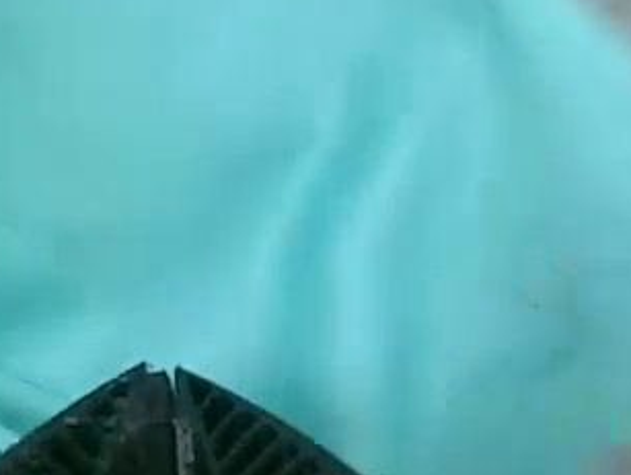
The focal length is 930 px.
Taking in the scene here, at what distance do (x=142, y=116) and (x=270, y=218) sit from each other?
0.030 metres

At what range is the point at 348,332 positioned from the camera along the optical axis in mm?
180

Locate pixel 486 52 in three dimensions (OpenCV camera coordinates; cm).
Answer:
(3.3, -3.6, 18.6)

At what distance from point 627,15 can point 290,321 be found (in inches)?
3.62

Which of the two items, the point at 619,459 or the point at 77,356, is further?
the point at 619,459

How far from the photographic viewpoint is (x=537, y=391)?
0.195 m

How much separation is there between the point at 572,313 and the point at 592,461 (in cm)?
3.2

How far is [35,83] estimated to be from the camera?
15.9 centimetres

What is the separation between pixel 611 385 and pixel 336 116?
82 millimetres

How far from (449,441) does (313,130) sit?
2.67 inches

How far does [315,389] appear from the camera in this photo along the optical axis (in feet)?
0.587

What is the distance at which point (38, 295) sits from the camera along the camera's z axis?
0.162 metres

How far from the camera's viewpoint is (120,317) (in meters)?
0.167

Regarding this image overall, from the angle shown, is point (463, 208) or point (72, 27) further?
point (463, 208)

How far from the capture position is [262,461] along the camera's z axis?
11.0cm

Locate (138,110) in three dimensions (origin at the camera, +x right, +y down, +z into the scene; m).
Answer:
(-0.031, -0.023, 0.165)

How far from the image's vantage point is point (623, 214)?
198mm

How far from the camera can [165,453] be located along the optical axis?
0.122m

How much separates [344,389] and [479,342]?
0.030 metres

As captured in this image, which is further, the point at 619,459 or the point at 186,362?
the point at 619,459

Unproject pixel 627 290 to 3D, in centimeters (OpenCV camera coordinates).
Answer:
(6.4, 1.1, 20.0)
